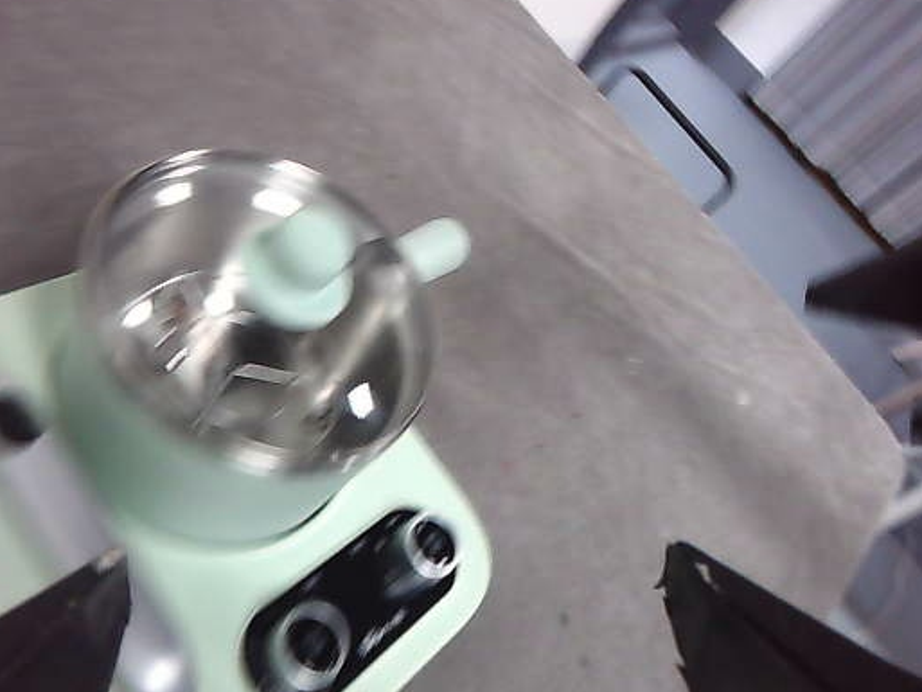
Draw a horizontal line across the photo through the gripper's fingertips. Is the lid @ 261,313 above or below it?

In the photo, the lid @ 261,313 is above the gripper's fingertips.

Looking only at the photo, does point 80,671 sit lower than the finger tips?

Yes.

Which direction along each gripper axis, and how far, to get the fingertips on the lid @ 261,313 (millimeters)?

You'd move 57 mm left, 21 mm down and 214 mm forward.

